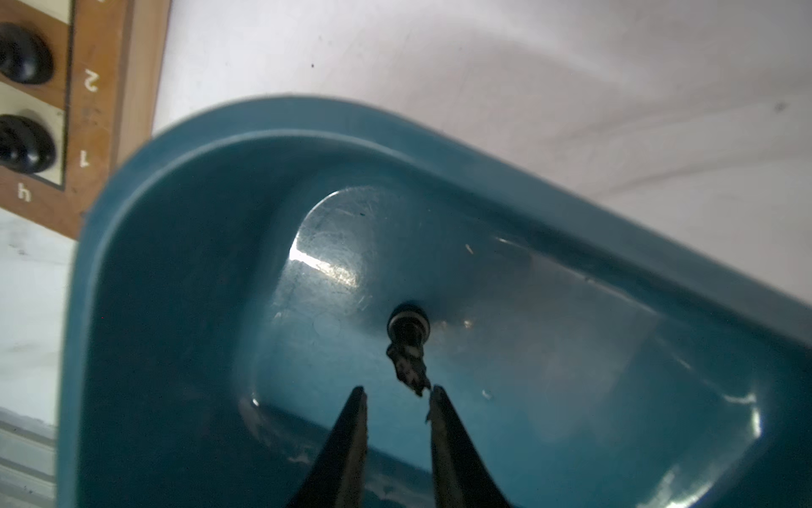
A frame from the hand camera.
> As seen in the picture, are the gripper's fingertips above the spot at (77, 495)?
Yes
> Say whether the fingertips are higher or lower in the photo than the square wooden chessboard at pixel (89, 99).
Lower
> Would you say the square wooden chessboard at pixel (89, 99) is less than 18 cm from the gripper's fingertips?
Yes
